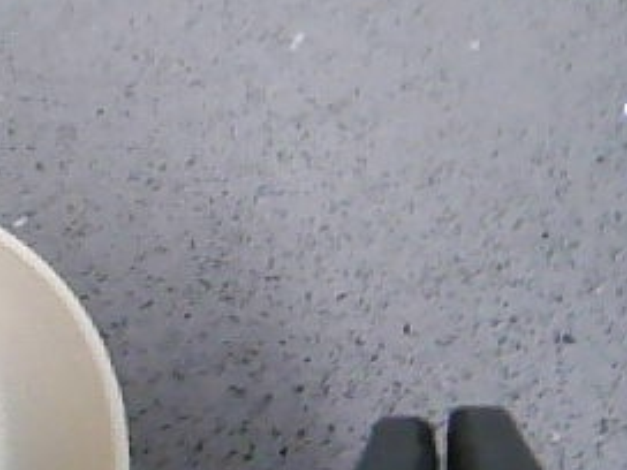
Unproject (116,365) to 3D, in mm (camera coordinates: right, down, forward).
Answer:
(-51, 34, 307)

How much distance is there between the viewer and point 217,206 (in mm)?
334

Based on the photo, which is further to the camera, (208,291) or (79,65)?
(79,65)

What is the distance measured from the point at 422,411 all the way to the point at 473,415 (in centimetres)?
18.5

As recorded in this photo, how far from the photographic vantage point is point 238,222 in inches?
13.02

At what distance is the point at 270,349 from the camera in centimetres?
30.6

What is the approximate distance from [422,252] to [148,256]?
0.251 ft

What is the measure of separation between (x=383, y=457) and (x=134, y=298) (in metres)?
0.22

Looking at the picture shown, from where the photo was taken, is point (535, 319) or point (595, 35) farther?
point (595, 35)

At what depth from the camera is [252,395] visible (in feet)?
0.98

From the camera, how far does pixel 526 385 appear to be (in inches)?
11.64

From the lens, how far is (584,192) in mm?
331

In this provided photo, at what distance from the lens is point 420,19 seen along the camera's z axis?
37.5 centimetres

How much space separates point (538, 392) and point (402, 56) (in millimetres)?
125

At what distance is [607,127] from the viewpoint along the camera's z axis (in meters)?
0.34

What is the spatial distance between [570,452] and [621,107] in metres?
0.12

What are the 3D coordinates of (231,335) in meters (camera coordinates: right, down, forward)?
(-0.021, 0.027, 0.309)

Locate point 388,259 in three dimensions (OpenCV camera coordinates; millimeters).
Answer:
(21, 7, 321)

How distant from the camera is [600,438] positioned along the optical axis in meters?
0.29
